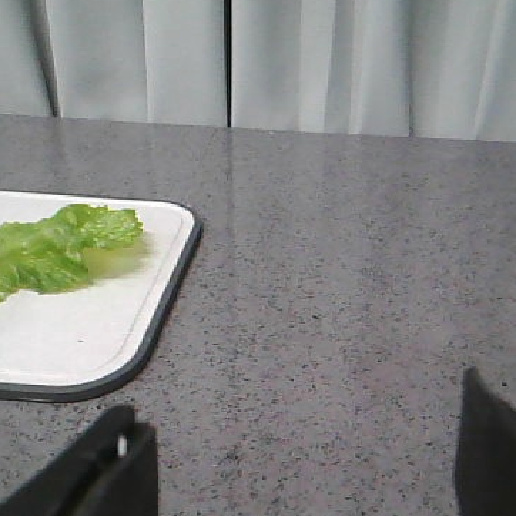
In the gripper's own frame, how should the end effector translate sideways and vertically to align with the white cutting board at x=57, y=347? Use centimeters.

The in-plane displacement from the gripper axis to the white cutting board at x=57, y=347 amounts to 14.6 centimeters left and 13.0 centimeters down.

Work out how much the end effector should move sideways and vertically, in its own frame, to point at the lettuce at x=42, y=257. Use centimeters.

In the gripper's frame, pointing the fingers straight at the lettuce at x=42, y=257 calls for a shift of 17.7 centimeters left and 10.0 centimeters down.

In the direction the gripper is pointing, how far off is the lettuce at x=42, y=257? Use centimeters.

The gripper's remaining advance to be level with the lettuce at x=42, y=257 is 35.9 centimeters.

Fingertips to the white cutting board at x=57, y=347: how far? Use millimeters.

The gap from the gripper tips to the white cutting board at x=57, y=347 is around 345 millimeters.

